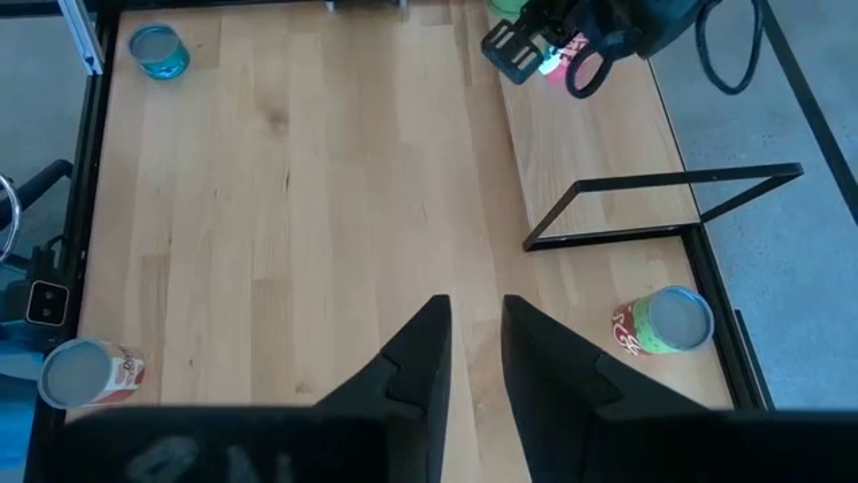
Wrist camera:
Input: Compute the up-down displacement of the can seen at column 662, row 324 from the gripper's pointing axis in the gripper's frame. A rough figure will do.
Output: Moving 17 centimeters down aligns it.
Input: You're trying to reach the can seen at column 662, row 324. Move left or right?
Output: That's right.
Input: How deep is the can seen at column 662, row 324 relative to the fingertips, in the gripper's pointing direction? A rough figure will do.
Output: 27 centimeters forward.
